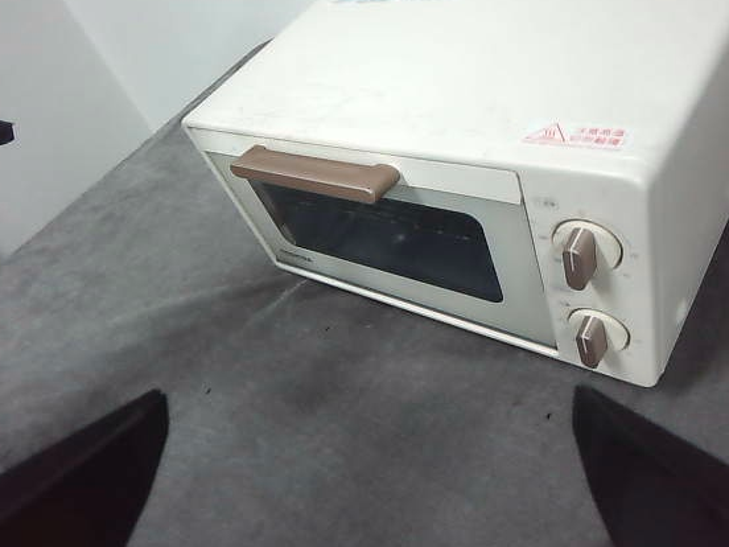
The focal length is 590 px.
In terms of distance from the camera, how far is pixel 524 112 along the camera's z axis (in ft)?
1.090

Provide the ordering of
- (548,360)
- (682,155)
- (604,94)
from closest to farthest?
1. (682,155)
2. (604,94)
3. (548,360)

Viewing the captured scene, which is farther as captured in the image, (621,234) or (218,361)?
(218,361)

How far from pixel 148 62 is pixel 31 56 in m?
0.263

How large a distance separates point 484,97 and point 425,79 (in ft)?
0.173

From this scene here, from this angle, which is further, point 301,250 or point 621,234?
point 301,250

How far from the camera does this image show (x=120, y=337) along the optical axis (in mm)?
646

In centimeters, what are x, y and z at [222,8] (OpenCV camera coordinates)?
(-26.8, -50.1, 112.4)

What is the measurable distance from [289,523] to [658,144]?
1.132 ft

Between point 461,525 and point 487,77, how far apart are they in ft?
0.945

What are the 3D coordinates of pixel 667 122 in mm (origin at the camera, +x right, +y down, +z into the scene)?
(148, -74, 289)

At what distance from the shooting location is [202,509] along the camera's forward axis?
1.534 ft

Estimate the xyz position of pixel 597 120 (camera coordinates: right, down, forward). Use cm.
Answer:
(12.0, -7.9, 30.7)

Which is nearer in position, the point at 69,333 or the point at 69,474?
the point at 69,474

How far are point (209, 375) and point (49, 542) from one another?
0.492 m

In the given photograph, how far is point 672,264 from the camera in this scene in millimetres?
337

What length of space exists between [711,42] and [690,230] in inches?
4.10

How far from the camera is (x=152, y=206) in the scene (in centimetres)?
81.7

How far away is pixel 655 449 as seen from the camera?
0.093m

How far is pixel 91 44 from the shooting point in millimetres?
1451

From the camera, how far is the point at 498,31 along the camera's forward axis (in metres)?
0.404

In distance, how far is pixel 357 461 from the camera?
1.476ft

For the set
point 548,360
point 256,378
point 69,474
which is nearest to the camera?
point 69,474
